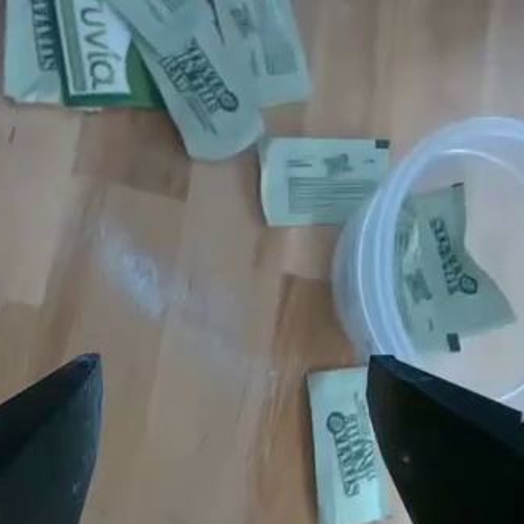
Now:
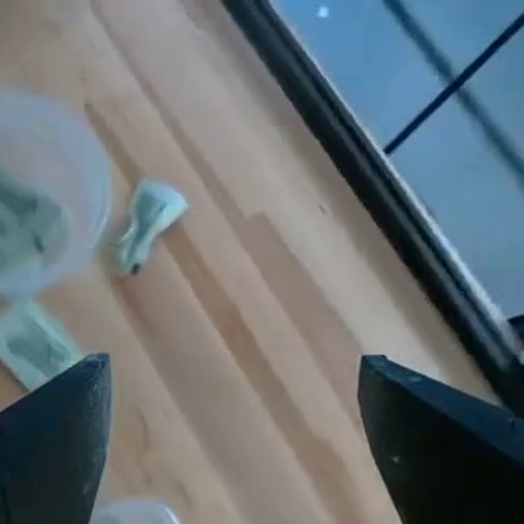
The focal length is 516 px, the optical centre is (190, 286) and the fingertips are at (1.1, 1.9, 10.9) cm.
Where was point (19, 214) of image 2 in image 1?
[450, 287]
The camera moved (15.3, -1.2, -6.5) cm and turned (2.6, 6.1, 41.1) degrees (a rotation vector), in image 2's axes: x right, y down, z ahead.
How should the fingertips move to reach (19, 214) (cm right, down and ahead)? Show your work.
In image 1: (450, 287)
Lens distortion: small
Without the rotation = (450, 287) rotated by (-2.6, -6.1, -41.1) degrees = (336, 163)
Shift in x = 336 - 19 = 317 px
Pixels from centre = 336 - 190 = 146 px
Depth = (focal length · move right - pixels from centre · move ahead) / shift = (516 · 15.3 - 146 · (-6.5)) / 317 = (7894.8 - (-949)) / 317 = 8843.8 / 317 = 27.9 cm
Right of the camera = (x - centre x) · depth / focal length = (19 - 190) · 27.9 / 516 = -9.2 cm
Down from the camera = (y - centre y) · depth / focal length = (214 - 286) · 27.9 / 516 = -3.9 cm
From the fingertips = (right, down, depth) - fingertips = (-9.2, -3.9, 27.9) - (1.1, 1.9, 10.9) = (-10.3, -5.8, 17.0) cm
Between the fingers? no
